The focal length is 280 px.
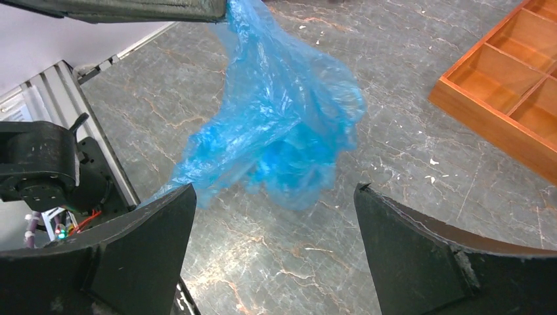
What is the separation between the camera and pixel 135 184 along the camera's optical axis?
0.420 m

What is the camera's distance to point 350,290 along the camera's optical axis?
326 millimetres

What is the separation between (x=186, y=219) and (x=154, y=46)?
50.2cm

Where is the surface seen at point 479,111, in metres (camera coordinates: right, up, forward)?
(0.253, 0.059, 0.351)

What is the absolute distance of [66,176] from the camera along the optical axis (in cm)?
30.8

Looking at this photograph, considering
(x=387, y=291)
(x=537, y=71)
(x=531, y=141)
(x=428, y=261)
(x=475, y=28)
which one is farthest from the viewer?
(x=475, y=28)

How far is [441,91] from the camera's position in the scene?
1.239ft

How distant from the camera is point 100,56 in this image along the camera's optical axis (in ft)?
1.890

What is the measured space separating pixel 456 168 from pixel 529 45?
0.760ft

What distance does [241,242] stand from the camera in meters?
0.365

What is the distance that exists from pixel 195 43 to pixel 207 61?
0.053m

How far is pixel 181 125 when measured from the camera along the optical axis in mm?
452

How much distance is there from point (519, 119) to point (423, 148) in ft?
0.428

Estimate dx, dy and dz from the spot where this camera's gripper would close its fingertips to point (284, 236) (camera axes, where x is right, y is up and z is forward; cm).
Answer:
(1.0, -8.3, 21.1)

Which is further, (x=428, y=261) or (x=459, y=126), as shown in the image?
(x=459, y=126)

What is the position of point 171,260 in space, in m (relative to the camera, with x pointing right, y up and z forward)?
(-0.043, -0.042, 0.115)

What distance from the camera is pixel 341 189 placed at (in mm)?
374

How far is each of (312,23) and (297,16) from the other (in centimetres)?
3.3

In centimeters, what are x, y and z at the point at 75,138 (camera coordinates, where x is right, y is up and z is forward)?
(-27.6, 2.8, 38.5)

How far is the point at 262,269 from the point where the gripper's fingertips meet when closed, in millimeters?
233

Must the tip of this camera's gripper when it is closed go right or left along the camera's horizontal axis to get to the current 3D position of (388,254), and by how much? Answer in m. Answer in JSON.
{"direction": "right", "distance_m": 0.043}

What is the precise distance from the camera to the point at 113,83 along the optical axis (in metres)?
0.509

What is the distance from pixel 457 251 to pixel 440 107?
1.289ft

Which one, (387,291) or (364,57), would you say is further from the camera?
(364,57)

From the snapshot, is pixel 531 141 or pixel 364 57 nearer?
pixel 531 141

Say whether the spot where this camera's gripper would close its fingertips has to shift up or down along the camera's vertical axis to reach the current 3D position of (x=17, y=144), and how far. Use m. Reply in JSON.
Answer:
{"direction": "up", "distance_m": 0.032}

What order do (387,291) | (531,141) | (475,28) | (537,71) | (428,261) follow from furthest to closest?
(475,28) > (537,71) > (531,141) > (387,291) > (428,261)
